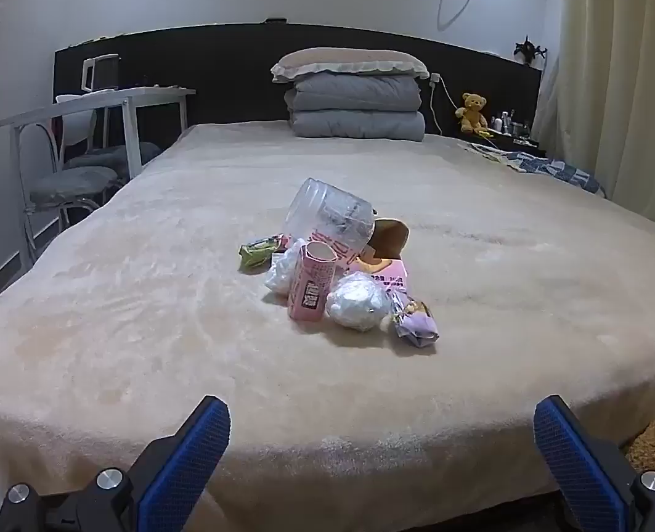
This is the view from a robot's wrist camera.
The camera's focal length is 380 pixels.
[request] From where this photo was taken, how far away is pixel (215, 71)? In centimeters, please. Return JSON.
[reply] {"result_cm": 181.3}
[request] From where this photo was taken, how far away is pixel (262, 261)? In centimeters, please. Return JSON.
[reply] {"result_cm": 39.9}
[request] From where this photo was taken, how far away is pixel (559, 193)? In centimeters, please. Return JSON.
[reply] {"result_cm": 95.0}
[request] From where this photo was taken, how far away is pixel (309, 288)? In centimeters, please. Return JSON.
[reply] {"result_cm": 30.5}
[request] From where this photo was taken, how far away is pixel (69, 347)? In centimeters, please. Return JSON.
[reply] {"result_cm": 25.6}
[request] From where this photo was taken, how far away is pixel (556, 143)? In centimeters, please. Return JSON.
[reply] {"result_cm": 190.9}
